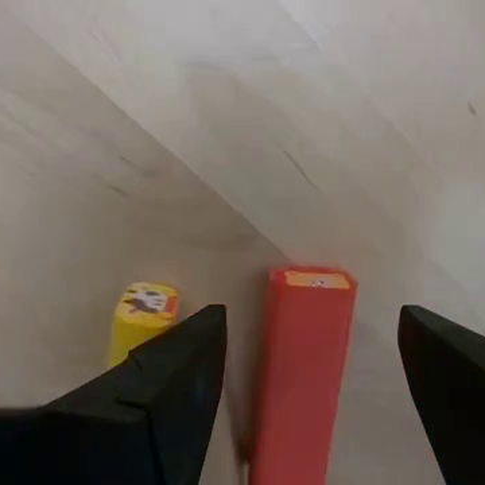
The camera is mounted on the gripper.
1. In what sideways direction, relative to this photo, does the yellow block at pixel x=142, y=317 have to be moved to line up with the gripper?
Right.
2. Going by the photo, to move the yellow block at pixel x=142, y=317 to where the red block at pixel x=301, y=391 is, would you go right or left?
Right.
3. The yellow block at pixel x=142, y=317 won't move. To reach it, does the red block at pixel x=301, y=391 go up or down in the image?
Up.
